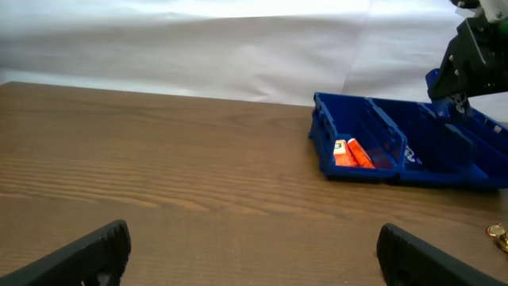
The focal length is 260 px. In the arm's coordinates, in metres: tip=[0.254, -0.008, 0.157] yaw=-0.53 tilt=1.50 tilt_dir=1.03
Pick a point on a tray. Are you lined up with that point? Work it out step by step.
Tray: at (397, 151)
Going straight down, the gripper lands: below the image
Error right in the image ≈ 0.205 m
Error up in the image ≈ 0.254 m
Image right, in the arm's axes = (cos(yaw), sin(yaw)) = (cos(-0.53), sin(-0.53)) = (0.863, -0.506)
Image up, in the arm's axes = (-sin(yaw), cos(yaw)) = (0.506, 0.863)
Move = error right × image right + error up × image up = 0.205 × (0.863, -0.506) + 0.254 × (0.506, 0.863) = (0.305, 0.115) m
New position = tip + move = (0.254, -0.008) + (0.305, 0.115) = (0.559, 0.107) m
Length of the move = √(0.305² + 0.115²) = 0.326 m
Lined up (within 0.02 m)? 0.326 ≥ 0.02, so no
